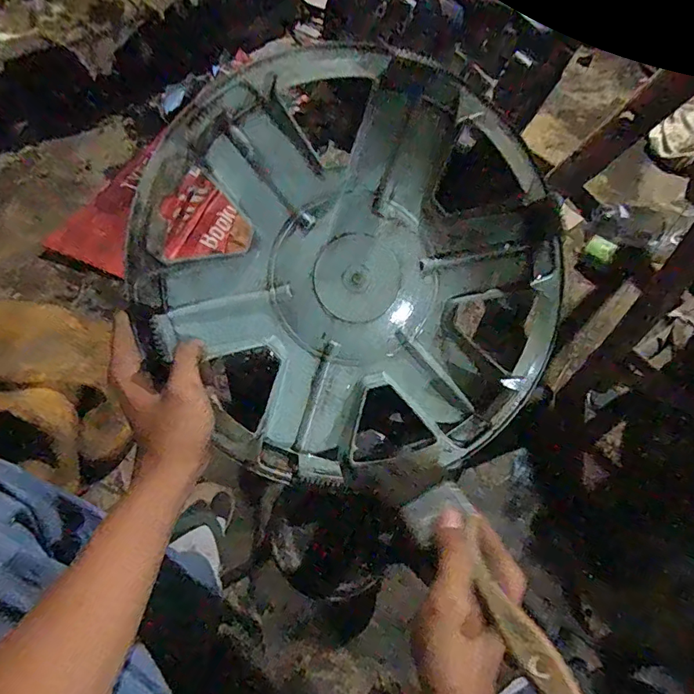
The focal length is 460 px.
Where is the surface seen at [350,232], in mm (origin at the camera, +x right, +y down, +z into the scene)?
(3, -96, 386)

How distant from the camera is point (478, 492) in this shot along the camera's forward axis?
0.797 m

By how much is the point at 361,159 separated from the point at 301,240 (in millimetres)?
84

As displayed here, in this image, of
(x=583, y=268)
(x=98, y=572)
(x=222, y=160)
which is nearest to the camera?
(x=98, y=572)

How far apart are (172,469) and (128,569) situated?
0.236 feet

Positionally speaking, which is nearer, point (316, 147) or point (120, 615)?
point (120, 615)

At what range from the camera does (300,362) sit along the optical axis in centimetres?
39.3

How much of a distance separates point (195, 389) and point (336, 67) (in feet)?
0.898

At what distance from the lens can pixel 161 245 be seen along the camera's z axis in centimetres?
35.2

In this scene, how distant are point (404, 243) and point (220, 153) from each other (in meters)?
0.165

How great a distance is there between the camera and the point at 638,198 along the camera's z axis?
1.154 metres

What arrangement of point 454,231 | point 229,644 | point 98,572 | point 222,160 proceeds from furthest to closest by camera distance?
point 229,644 → point 454,231 → point 222,160 → point 98,572

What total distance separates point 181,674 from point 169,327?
563mm

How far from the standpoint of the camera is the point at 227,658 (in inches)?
26.37

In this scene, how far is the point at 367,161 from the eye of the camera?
38.5 centimetres

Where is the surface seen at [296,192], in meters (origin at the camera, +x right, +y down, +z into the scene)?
(-0.042, -0.128, 0.380)

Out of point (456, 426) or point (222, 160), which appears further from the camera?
point (456, 426)

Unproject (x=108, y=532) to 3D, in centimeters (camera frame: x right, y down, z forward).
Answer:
(-16.5, 12.9, 31.7)

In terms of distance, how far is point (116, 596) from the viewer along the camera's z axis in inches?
12.40

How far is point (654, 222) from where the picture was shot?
36.82 inches

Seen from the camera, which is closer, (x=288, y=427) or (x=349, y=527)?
(x=288, y=427)

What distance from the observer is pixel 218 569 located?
0.719 metres

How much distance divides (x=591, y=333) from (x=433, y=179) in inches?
27.42
